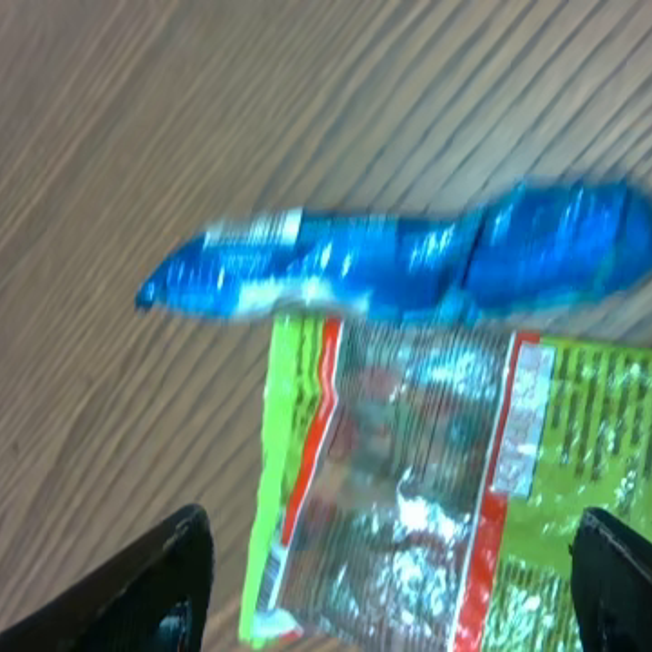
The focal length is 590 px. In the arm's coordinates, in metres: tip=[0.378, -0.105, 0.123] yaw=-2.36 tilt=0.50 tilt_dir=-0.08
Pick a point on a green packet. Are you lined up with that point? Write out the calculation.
Green packet: at (453, 435)
Where the gripper would land: (503, 403)
Error right in the image ≈ -0.018 m
Error up in the image ≈ -0.014 m
Image right, in the arm's axes = (cos(yaw), sin(yaw)) = (cos(-2.36), sin(-2.36)) = (-0.710, -0.704)
Image up, in the arm's axes = (-sin(yaw), cos(yaw)) = (0.704, -0.710)
Move = error right · image right + error up · image up = -0.018 · (-0.710, -0.704) + (-0.014) · (0.704, -0.710) = (0.003, 0.023) m
New position = tip + move = (0.378, -0.105) + (0.003, 0.023) = (0.381, -0.082) m
Length of the move = √(0.003² + 0.023²) = 0.023 m
Lined up (within 0.02 m)? 0.023 ≥ 0.02, so no
